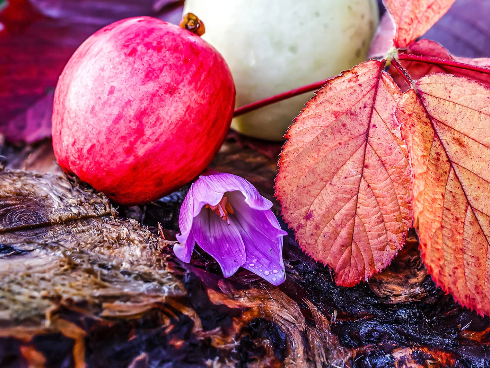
Prompt: Q: distance between the red apple seen at (141, 109) and the red autumn leaf seen at (483, 198)?
Response: 9 centimetres

Prompt: please estimate depth for point (384, 188)
Response: 19 centimetres

Prompt: Need the closer of point (122, 289) and the red apple seen at (141, 109) to the camera.
Response: Point (122, 289)

Prompt: Compute the norm of the vector from point (31, 85) to the white apple seen at (282, 20).
Response: 9 centimetres

Prompt: How far away from the viewer does the red autumn leaf seen at (483, 198) sit?
Response: 19 centimetres

